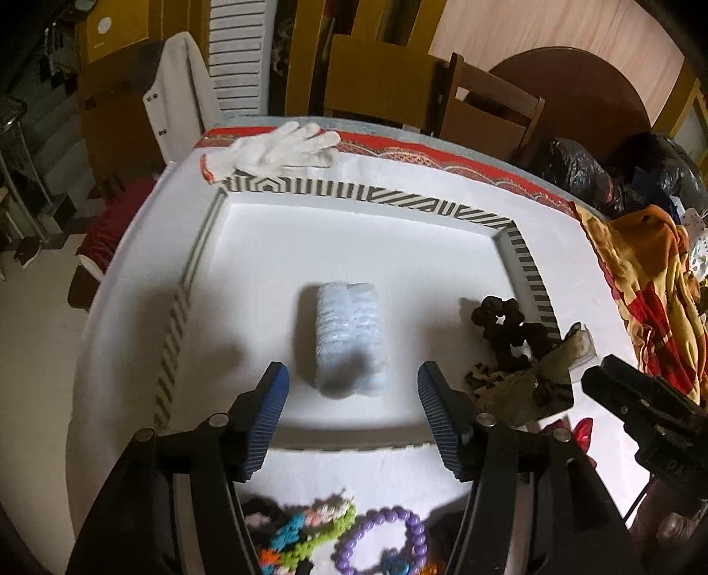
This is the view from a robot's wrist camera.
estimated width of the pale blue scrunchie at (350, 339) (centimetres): 4.4
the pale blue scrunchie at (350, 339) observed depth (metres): 0.166
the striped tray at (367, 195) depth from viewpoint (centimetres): 25.9
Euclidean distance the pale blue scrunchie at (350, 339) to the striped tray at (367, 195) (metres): 0.159
